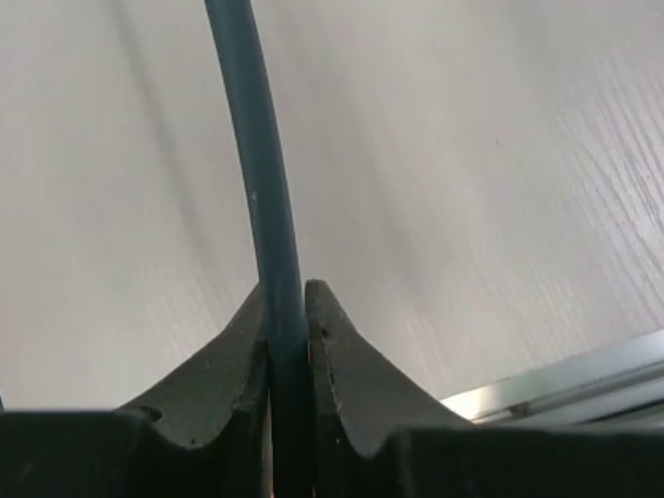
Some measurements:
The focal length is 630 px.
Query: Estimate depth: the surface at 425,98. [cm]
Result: 31.8 cm.
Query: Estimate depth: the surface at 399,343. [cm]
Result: 33.6 cm.
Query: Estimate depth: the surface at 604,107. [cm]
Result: 29.5 cm.
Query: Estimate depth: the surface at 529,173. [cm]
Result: 30.7 cm.
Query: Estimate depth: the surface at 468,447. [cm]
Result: 3.5 cm.
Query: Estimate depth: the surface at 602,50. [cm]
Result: 29.2 cm.
